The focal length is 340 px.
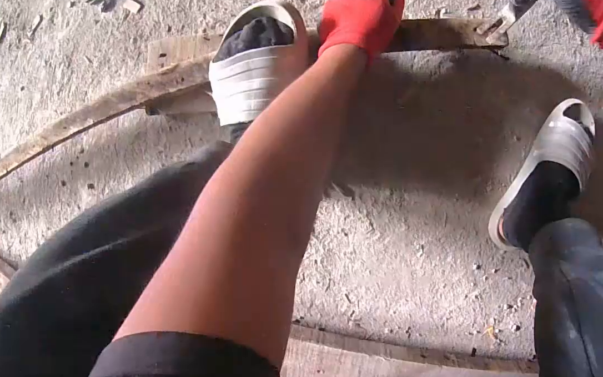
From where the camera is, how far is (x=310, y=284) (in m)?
0.566

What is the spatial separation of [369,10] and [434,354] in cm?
55.1

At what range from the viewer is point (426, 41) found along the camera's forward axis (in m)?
0.402

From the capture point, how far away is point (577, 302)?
22.2 cm

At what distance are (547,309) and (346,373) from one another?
0.357 metres

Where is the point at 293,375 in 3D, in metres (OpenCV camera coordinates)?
(-0.028, 0.315, 0.524)

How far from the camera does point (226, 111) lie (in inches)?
17.13

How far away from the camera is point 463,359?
501mm

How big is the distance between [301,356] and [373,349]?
12.2 cm

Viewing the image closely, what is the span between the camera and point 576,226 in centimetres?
30.8

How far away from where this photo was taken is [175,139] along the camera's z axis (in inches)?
21.90

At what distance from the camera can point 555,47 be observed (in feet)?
1.416

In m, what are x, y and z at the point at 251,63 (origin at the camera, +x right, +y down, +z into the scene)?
(-0.065, -0.147, 0.384)

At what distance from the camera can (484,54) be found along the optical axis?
461 mm

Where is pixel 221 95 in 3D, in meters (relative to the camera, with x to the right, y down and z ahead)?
(-0.107, -0.120, 0.422)
